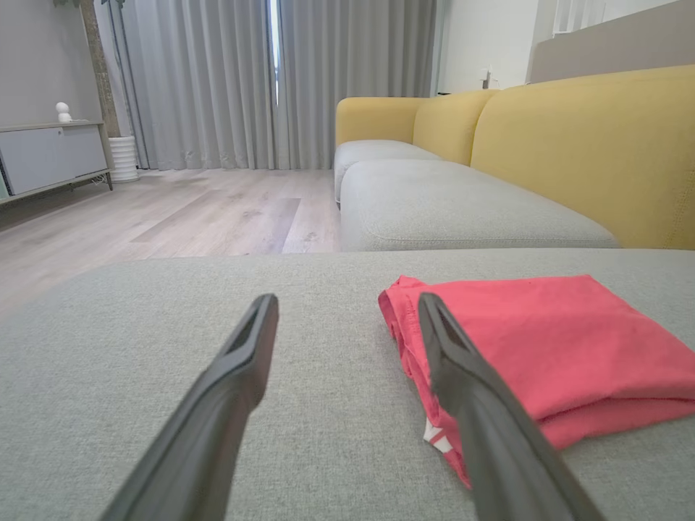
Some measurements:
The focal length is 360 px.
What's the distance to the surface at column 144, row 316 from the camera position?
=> approx. 33.3 cm
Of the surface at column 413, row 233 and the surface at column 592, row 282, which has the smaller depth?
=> the surface at column 592, row 282
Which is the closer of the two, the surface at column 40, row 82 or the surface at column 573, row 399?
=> the surface at column 573, row 399
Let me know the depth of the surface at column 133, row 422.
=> approx. 21.8 cm
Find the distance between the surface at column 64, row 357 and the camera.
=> approx. 27.8 cm
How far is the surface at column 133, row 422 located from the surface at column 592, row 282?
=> approx. 37.4 cm
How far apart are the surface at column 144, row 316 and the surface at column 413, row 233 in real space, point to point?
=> approx. 50.0 cm
